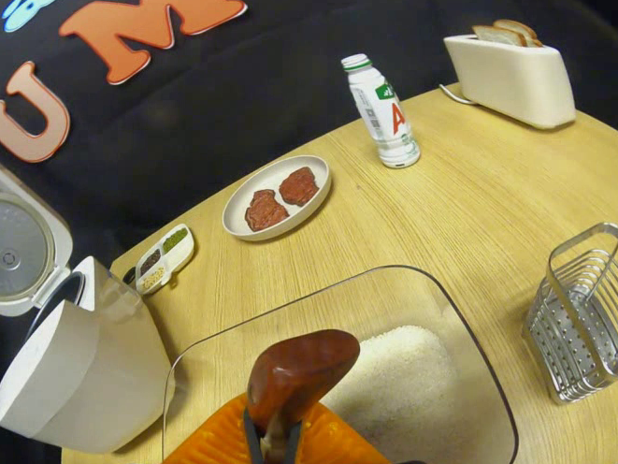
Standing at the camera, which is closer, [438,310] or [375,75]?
[438,310]

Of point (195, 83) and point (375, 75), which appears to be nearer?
point (375, 75)

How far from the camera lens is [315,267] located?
35.4 cm

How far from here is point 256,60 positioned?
56.0cm

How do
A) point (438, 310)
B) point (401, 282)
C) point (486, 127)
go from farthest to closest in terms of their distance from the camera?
point (486, 127) → point (401, 282) → point (438, 310)

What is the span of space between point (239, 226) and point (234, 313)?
200 mm

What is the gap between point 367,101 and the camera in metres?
0.351

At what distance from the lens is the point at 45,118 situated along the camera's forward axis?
491 mm

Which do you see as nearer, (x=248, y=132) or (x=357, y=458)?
(x=357, y=458)

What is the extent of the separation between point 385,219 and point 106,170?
72.5cm

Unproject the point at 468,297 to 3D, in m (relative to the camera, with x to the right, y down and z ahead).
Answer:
(0.141, 0.060, 0.229)

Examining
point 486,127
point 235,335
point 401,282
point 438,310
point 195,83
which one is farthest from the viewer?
point 195,83

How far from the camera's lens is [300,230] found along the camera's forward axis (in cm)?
42.4

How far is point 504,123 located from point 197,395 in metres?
0.627

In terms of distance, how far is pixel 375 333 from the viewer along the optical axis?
0.245 metres

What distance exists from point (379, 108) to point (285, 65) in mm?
362

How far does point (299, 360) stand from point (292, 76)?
686mm

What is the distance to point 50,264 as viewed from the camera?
0.340 meters

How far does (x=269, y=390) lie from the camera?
0.087 meters

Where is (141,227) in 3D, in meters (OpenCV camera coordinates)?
(-0.513, -0.026, 0.825)

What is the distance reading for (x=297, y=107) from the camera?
0.659 metres

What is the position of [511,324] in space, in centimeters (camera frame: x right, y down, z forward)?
(16.8, 7.6, 19.0)

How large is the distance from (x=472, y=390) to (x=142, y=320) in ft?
1.203
